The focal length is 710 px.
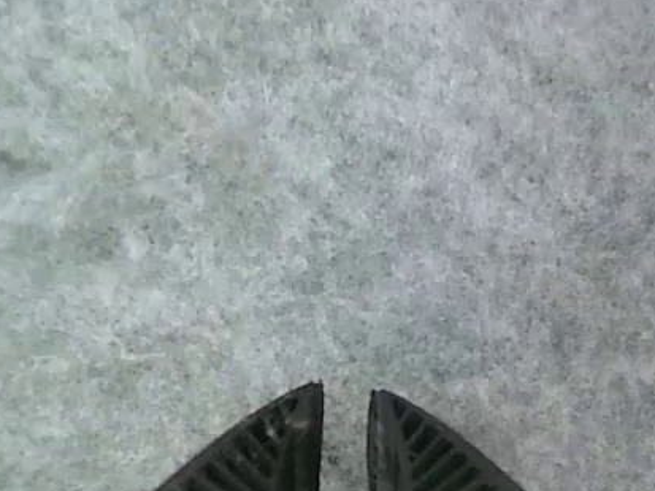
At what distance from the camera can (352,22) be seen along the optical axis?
147 millimetres

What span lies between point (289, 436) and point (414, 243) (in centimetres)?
4.9

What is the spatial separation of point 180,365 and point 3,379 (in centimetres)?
3.0

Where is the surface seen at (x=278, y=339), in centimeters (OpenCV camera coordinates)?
(-0.9, 1.8, 13.8)

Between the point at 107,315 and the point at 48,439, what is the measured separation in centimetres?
2.4

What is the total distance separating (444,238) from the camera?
143 millimetres

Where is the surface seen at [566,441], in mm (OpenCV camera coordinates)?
(49, 40, 140)

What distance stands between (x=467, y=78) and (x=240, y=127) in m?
0.047

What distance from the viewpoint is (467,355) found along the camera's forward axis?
14.1cm

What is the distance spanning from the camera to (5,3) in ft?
0.465

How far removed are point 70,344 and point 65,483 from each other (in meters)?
0.025

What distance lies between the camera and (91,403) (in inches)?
5.25

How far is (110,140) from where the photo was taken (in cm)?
14.0

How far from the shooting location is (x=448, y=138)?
5.76 inches

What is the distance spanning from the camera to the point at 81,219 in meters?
0.137

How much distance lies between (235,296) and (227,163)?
0.026 m

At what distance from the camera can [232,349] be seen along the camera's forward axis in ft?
0.449

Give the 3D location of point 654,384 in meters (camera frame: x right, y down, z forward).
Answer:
(0.068, 0.029, 0.143)
